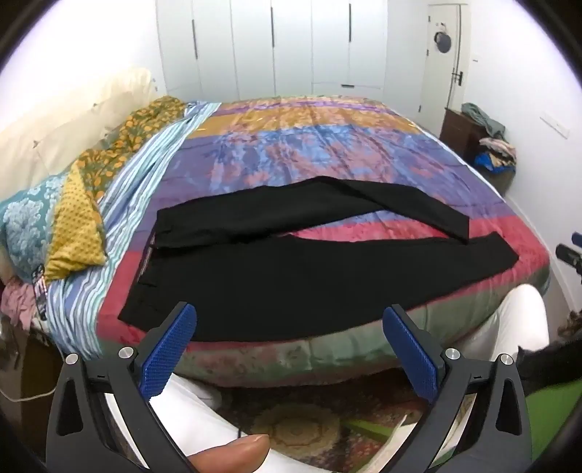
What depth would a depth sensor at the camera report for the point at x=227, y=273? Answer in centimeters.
40 centimetres
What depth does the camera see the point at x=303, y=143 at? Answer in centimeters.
81 centimetres
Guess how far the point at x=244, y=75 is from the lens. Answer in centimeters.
181 centimetres
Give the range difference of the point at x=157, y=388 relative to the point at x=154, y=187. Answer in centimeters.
-58 centimetres
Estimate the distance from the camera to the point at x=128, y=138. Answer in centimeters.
82 centimetres
